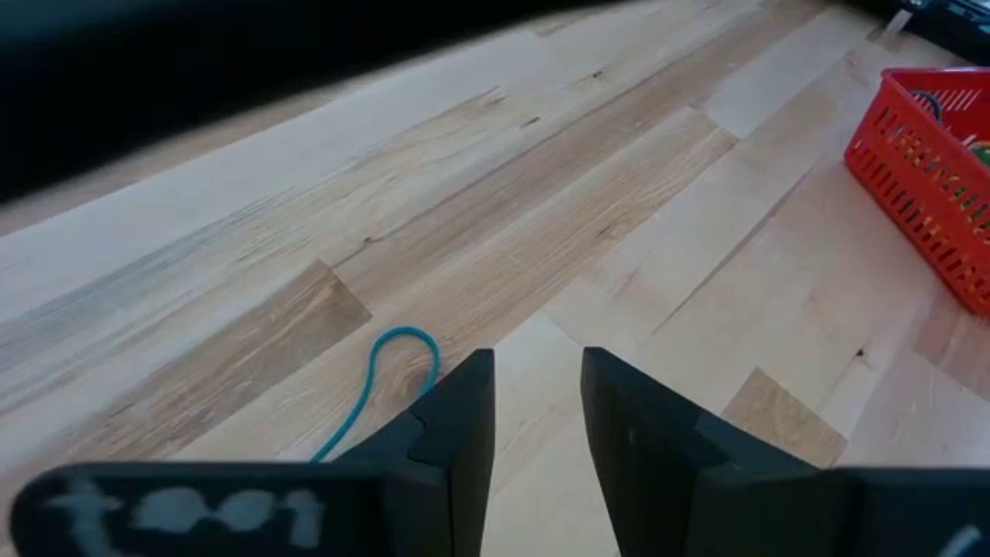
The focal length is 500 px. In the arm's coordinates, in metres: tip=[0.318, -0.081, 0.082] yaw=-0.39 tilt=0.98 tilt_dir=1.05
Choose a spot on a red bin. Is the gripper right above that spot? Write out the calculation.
Red bin: at (919, 144)
Where the gripper would land: (477, 480)
Offset right in the image ≈ 0.240 m
Offset up in the image ≈ 0.180 m
Image right, in the arm's axes = (cos(yaw), sin(yaw)) = (cos(-0.39), sin(-0.39)) = (0.925, -0.380)
Image up, in the arm's axes = (-sin(yaw), cos(yaw)) = (0.380, 0.925)
Move = offset right * image right + offset up * image up = 0.240 * (0.925, -0.380) + 0.180 * (0.380, 0.925) = (0.290, 0.075) m
Target = tip + move = (0.318, -0.081) + (0.290, 0.075) = (0.608, -0.006) m
Length of the move = sqrt(0.290^2 + 0.075^2) = 0.300 m
Lined up (within 0.02 m)? 0.300 >= 0.02, so no
